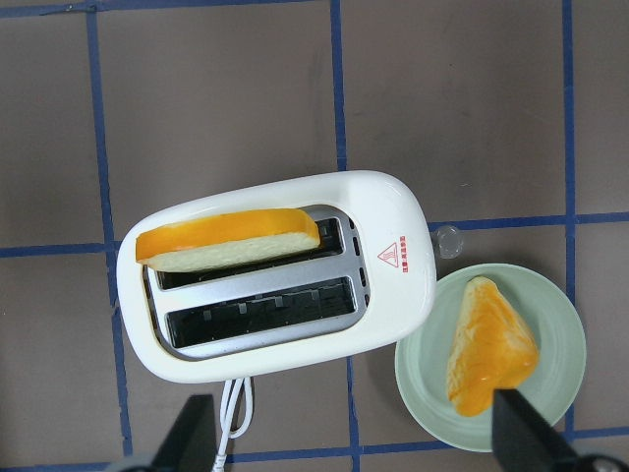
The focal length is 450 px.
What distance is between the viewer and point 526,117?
18.69 inches

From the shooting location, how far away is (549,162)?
0.48 metres

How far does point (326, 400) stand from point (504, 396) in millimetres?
381

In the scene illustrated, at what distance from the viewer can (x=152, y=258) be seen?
0.25 metres

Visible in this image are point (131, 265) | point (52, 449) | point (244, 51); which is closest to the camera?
point (131, 265)

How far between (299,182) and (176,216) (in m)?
0.09

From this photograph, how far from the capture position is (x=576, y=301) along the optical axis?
49.3cm

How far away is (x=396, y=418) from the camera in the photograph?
1.628 feet

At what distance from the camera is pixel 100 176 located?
46.4cm

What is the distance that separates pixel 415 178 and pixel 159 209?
268 mm

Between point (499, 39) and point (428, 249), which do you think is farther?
point (499, 39)

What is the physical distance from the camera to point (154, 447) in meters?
0.49

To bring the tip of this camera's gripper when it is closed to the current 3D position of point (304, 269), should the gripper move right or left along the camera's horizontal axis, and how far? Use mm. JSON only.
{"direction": "left", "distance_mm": 22}

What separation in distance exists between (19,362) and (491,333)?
491 mm

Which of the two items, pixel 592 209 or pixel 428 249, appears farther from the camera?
pixel 592 209

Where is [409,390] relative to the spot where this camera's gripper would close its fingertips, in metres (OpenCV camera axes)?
(0.083, 0.106, 0.318)

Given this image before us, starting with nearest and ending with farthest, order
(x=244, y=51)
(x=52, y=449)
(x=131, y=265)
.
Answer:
(x=131, y=265) → (x=244, y=51) → (x=52, y=449)

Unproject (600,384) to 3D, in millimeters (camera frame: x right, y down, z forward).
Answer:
(312, 169, 502)

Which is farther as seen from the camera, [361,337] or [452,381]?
[452,381]

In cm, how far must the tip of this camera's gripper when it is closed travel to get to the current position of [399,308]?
16.2

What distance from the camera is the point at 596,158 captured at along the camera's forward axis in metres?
0.48

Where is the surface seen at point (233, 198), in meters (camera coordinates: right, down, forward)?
(-0.061, -0.024, 0.319)

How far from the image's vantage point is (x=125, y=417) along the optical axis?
48.8 cm

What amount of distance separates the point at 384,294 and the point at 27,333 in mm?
395

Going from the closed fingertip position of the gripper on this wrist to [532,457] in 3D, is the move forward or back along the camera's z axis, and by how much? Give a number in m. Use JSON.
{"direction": "back", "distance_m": 0.041}

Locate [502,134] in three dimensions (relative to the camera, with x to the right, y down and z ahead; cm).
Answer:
(19.1, -10.3, 47.5)

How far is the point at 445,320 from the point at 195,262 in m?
0.30
